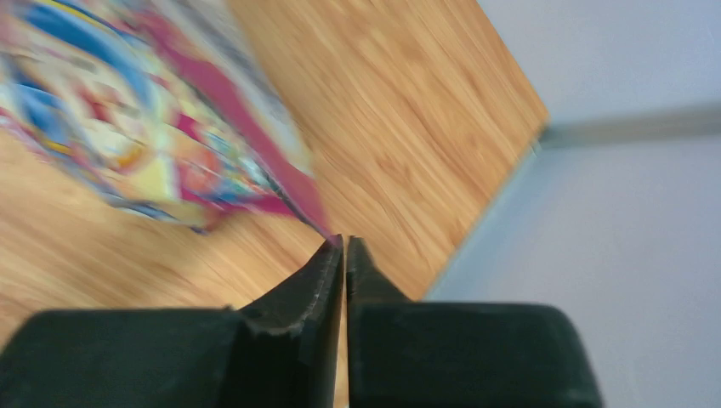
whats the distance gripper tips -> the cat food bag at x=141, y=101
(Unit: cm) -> 11.6 cm, roughly.
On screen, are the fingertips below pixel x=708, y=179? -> Yes.
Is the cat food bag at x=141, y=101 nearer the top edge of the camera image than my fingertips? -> Yes.
